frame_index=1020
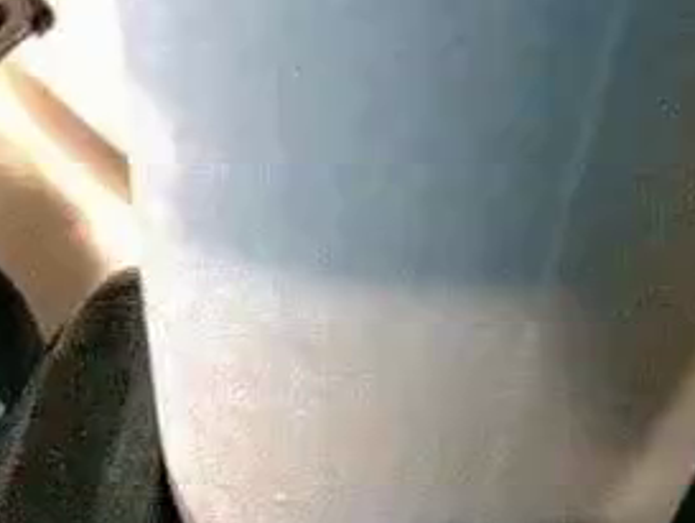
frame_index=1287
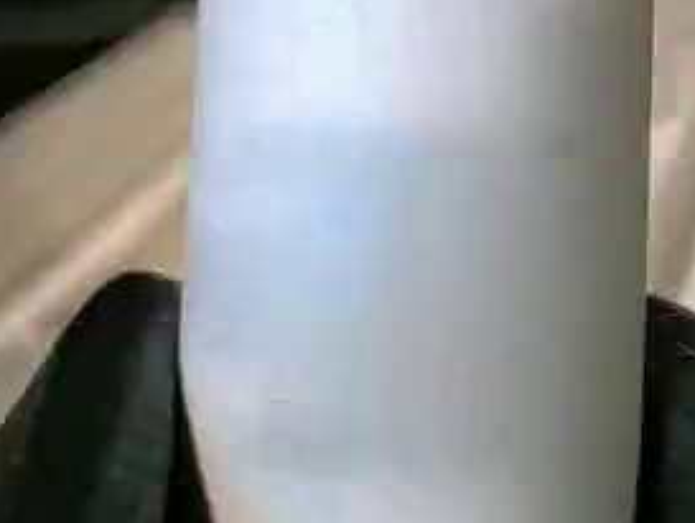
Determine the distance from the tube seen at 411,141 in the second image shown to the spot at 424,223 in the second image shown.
0.6 centimetres
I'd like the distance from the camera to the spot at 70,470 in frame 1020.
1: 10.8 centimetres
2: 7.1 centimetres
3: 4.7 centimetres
2: 7.1 centimetres
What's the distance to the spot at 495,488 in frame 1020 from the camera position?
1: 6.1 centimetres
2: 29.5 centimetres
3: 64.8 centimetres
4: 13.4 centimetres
1: 6.1 centimetres
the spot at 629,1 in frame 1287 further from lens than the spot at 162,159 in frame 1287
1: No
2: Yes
1: No
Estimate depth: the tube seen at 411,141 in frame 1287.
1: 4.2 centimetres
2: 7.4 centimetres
2: 7.4 centimetres
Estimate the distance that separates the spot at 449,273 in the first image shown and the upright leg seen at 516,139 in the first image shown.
0.8 centimetres
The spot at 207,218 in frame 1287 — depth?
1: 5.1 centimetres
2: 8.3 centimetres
2: 8.3 centimetres
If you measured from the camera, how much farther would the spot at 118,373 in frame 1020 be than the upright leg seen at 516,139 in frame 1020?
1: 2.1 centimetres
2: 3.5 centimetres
2: 3.5 centimetres
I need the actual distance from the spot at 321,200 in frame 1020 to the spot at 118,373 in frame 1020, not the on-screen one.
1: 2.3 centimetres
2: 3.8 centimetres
2: 3.8 centimetres
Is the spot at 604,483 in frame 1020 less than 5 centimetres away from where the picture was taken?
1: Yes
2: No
2: No
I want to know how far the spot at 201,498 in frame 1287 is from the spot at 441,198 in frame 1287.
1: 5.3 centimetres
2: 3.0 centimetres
2: 3.0 centimetres
